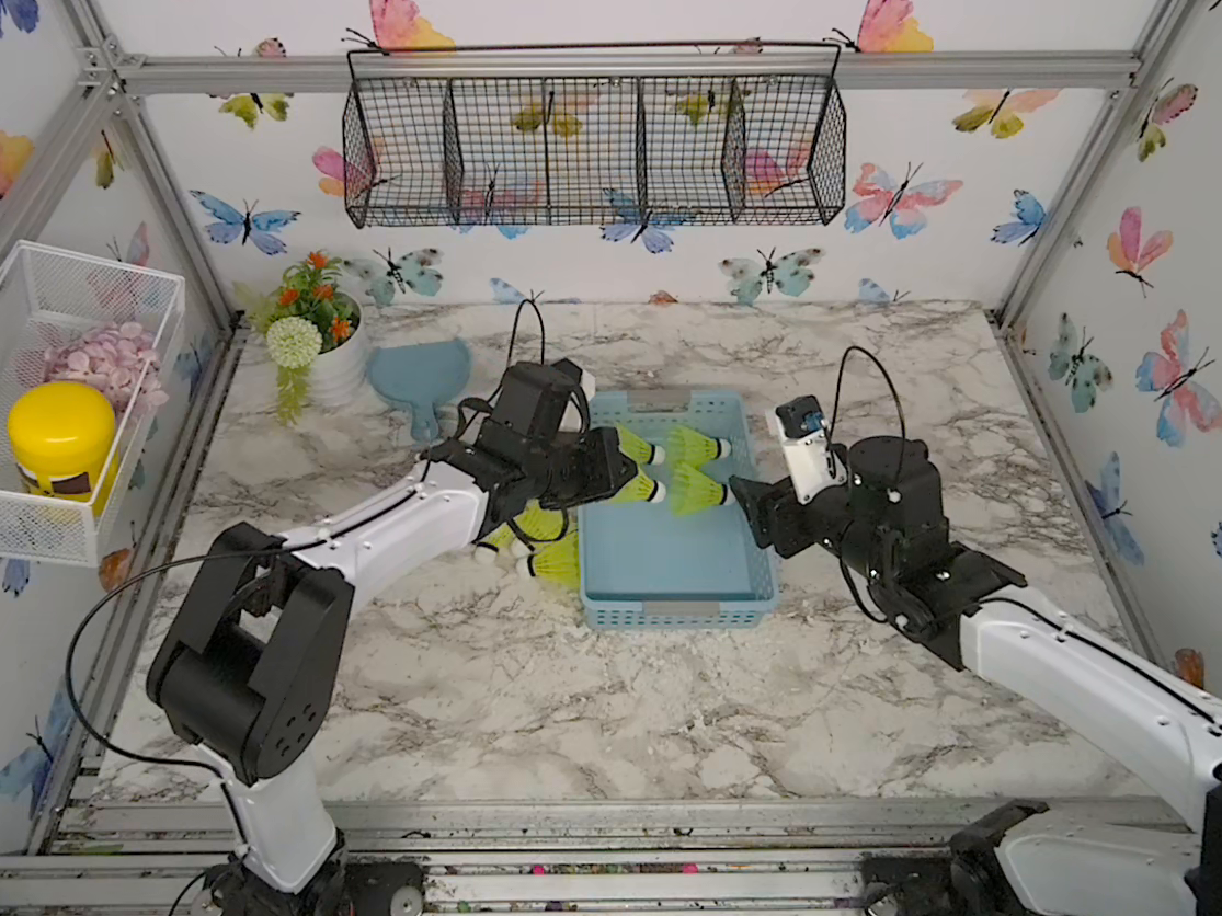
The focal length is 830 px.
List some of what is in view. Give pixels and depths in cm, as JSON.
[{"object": "white pot with artificial plant", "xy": [310, 327], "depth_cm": 101.4}, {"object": "pink flower bundle", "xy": [124, 359], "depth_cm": 70.5}, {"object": "yellow lidded jar", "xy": [60, 435], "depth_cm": 64.1}]
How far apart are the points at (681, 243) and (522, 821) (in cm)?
76.2
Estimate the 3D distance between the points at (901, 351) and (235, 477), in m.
0.936
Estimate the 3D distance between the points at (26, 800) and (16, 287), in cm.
52.0
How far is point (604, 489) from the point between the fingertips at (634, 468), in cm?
11.0
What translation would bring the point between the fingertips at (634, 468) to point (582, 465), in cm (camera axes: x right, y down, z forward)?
-5.7, -1.2, -10.0
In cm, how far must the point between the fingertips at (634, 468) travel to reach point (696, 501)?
13.0
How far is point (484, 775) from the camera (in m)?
0.834
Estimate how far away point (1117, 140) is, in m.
1.008
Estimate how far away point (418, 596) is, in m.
0.954
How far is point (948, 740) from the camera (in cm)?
85.3
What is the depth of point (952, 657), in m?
0.605
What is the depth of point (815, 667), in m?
0.900
